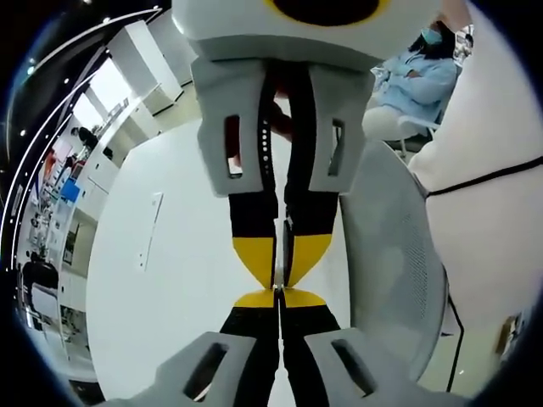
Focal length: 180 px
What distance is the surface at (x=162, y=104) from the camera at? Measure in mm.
2920 millimeters
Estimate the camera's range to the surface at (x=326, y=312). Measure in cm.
6.9 centimeters
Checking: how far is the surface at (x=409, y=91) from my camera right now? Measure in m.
0.585 meters
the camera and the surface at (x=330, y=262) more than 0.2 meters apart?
yes
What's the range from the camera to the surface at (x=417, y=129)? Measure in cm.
63.6 centimeters
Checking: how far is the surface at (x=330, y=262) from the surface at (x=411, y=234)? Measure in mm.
171 millimeters
